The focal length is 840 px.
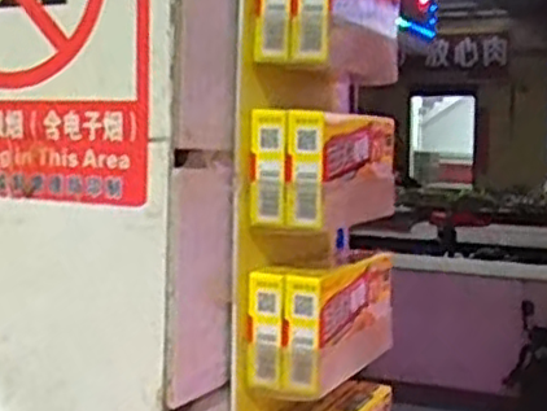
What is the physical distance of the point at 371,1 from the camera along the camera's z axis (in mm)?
575

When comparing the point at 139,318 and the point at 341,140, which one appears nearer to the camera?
the point at 139,318

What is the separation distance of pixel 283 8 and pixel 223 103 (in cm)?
7.1

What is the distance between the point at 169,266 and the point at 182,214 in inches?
1.20

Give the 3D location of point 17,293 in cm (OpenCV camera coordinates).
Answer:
(-15.7, 5.4, 52.3)

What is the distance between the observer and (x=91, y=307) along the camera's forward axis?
502mm

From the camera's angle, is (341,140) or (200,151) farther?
(341,140)

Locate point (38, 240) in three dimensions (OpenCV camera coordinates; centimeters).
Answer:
(-14.2, 2.1, 51.2)

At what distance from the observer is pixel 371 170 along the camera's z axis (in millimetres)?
598

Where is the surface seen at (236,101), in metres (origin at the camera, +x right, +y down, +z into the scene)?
(-0.023, -0.065, 0.521)

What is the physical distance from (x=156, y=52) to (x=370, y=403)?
30.9 centimetres

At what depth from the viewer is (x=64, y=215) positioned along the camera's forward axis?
50.3 cm

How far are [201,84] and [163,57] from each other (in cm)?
2.9

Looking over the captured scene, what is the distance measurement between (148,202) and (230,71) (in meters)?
0.10

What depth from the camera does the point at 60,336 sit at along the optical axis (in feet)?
1.69

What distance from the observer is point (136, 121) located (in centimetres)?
48.4

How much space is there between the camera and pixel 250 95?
1.743 feet

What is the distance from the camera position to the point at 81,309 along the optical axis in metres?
0.51

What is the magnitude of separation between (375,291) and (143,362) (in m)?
0.20

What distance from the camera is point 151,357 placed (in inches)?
19.17
